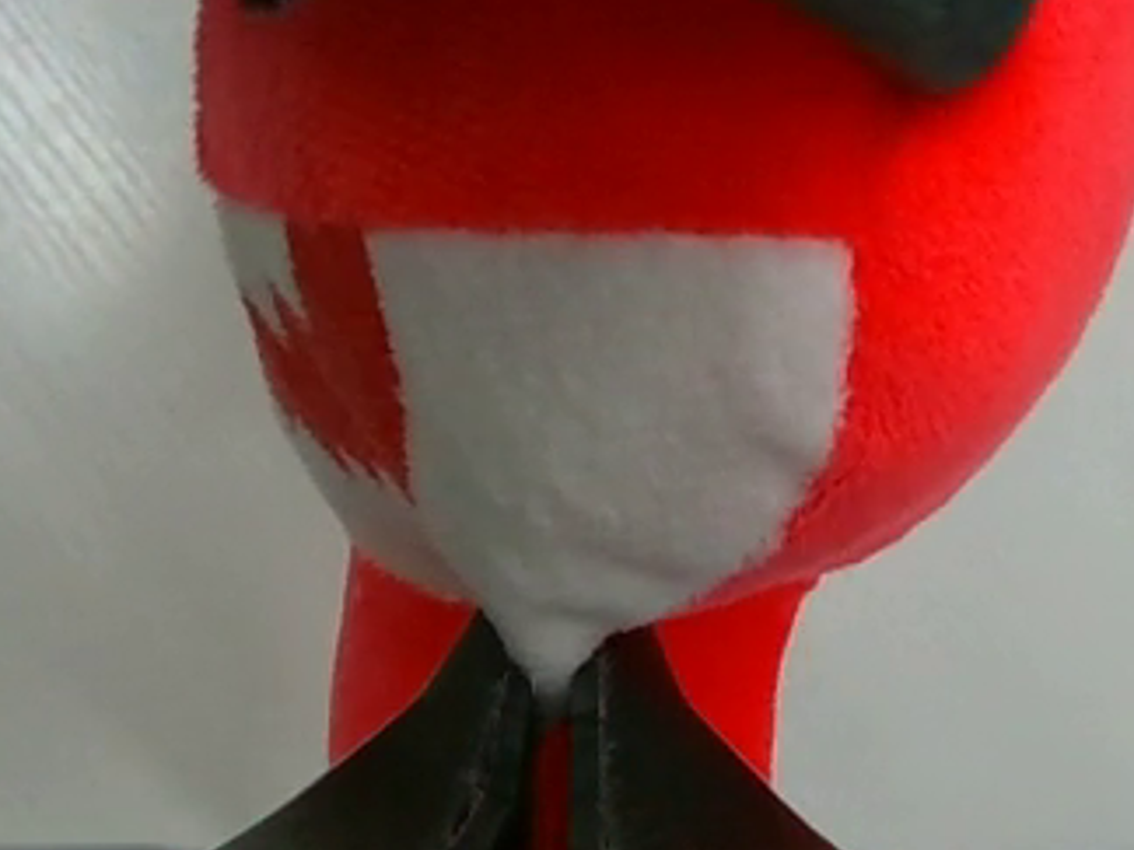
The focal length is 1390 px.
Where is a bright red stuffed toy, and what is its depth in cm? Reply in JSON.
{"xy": [645, 302], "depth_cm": 9.7}
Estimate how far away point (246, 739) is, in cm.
33.1
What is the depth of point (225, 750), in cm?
32.9
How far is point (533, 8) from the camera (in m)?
0.10
